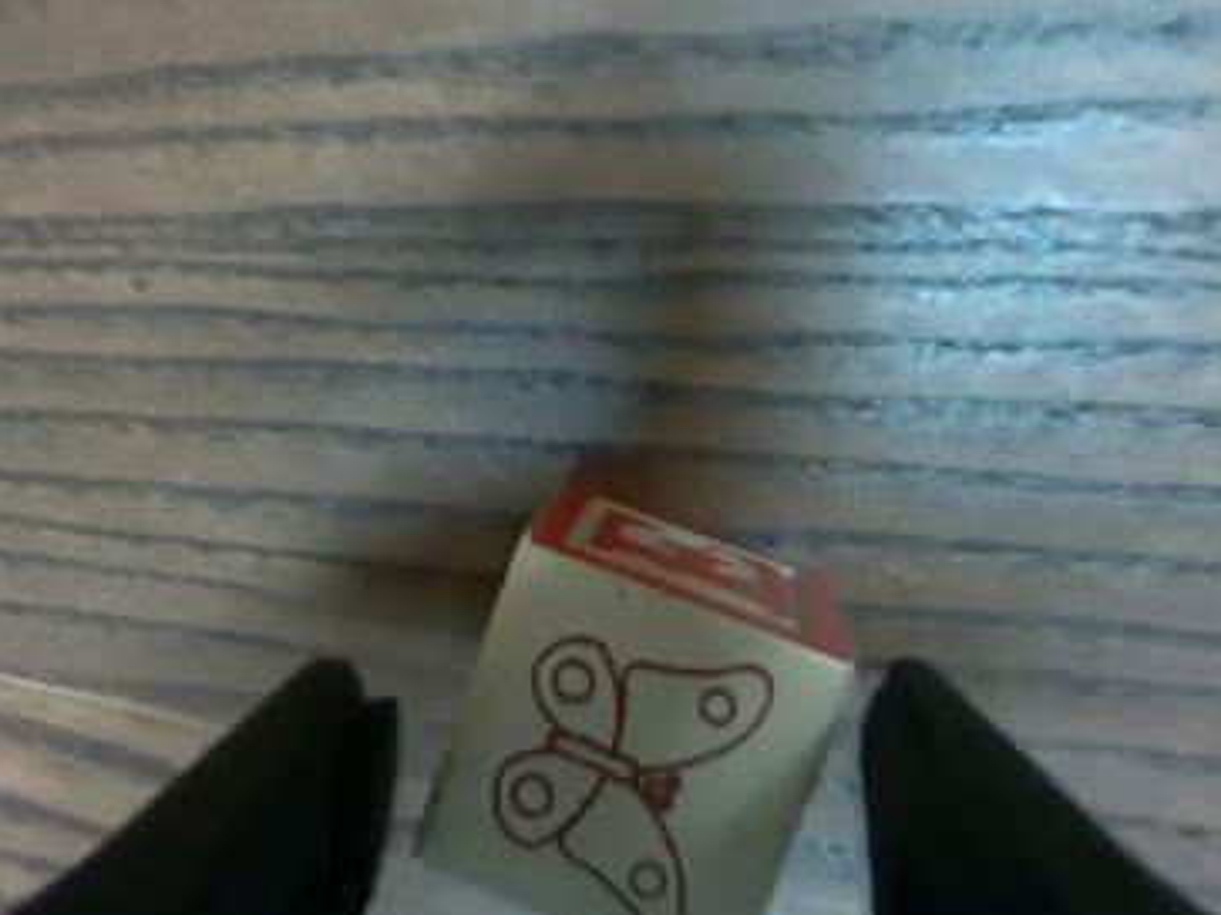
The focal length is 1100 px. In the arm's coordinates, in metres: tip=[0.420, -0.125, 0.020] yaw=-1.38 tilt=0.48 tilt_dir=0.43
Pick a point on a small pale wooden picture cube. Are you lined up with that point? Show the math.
Small pale wooden picture cube: pixel (664, 681)
Spot straight below the gripper: (577, 720)
Offset right in the picture ≈ 0.007 m
Offset up in the picture ≈ 0.006 m
Picture right, in the arm's axes = (cos(yaw), sin(yaw)) = (cos(-1.38), sin(-1.38)) = (0.190, -0.982)
Picture up, in the arm's axes = (-sin(yaw), cos(yaw)) = (0.982, 0.190)
Move = offset right × picture right + offset up × picture up = 0.007 × (0.190, -0.982) + 0.006 × (0.982, 0.190) = (0.007, -0.006) m
New position = tip + move = (0.420, -0.125) + (0.007, -0.006) = (0.427, -0.131) m
Length of the move = √(0.007² + (-0.006)²) = 0.009 m
Lined up (within 0.02 m)? 0.009 < 0.02, so yes
